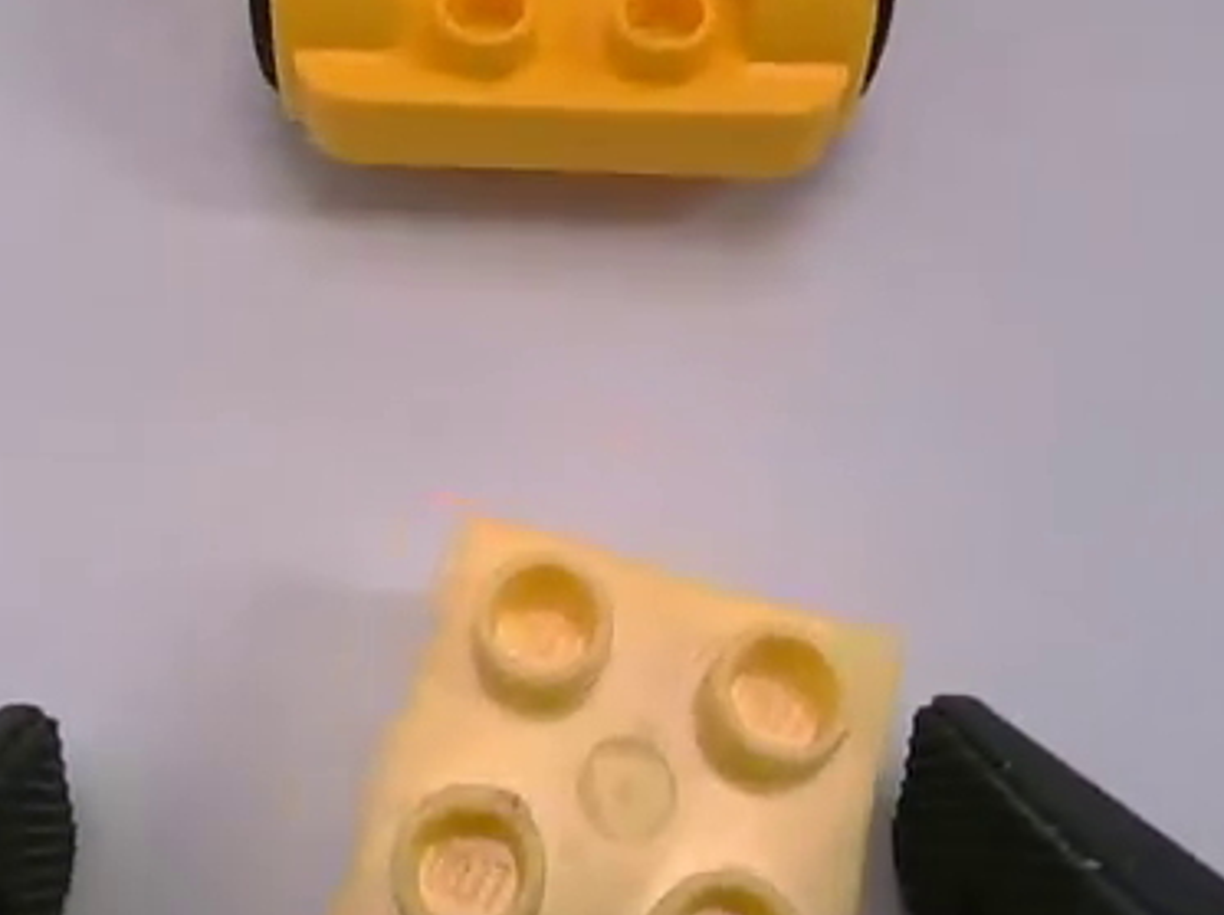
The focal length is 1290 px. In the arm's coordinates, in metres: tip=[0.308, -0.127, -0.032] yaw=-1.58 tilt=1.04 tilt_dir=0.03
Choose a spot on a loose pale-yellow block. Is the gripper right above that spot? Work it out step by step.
Loose pale-yellow block: pixel (625, 788)
Spot straight below the gripper: (494, 772)
Error right in the image ~ 0.010 m
Error up in the image ~ -0.004 m
Image right, in the arm's axes = (cos(yaw), sin(yaw)) = (cos(-1.58), sin(-1.58)) = (-0.009, -1.000)
Image up, in the arm's axes = (-sin(yaw), cos(yaw)) = (1.000, -0.009)
Move = error right * image right + error up * image up = 0.010 * (-0.009, -1.000) + (-0.004) * (1.000, -0.009) = (-0.004, -0.010) m
Goal = tip + move = (0.308, -0.127) + (-0.004, -0.010) = (0.304, -0.137) m
Distance to move = sqrt((-0.004)**2 + (-0.010)**2) = 0.011 m
Lined up (within 0.02 m)? 0.011 < 0.02, so yes
